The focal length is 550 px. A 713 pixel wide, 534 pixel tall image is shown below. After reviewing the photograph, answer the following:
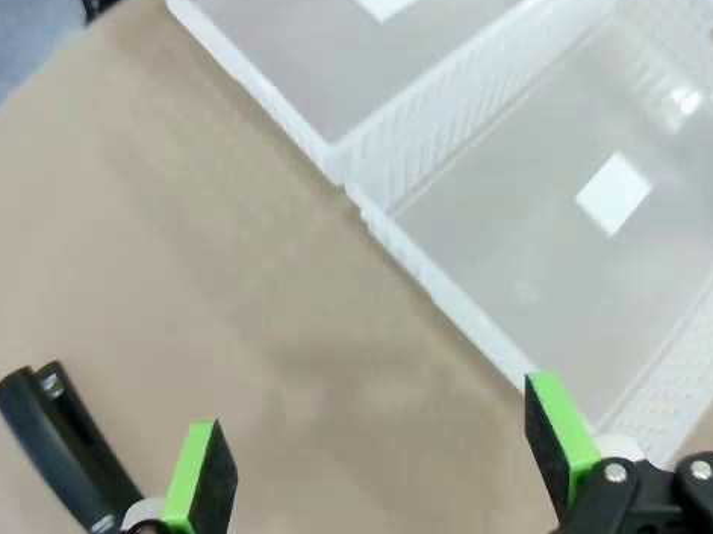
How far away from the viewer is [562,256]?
0.348m

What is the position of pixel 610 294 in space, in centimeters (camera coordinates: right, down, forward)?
(17.2, 1.9, 34.4)

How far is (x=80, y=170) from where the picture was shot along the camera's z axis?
33.0 cm

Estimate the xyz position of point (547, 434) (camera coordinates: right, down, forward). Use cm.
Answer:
(4.3, 3.8, 11.5)

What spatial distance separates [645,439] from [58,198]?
0.379m

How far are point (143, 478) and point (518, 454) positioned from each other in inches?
8.70

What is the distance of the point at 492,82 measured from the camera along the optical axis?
33.2cm

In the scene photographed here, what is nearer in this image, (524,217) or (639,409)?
(639,409)

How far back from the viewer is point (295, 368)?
31.1cm

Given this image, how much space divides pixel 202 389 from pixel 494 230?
0.677 ft

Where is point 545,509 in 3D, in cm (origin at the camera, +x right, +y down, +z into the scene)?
(11.6, 14.8, 30.1)

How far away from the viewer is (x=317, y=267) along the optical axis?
1.072ft

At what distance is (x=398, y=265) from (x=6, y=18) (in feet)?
5.684

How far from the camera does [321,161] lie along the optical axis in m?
0.281

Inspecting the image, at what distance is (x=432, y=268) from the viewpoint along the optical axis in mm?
261

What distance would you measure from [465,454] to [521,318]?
0.092m

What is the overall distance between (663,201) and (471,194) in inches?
5.97

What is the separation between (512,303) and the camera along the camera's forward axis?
336 millimetres

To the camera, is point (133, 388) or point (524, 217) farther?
point (524, 217)

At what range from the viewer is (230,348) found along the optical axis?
0.311 metres

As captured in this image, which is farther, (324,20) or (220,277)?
(324,20)
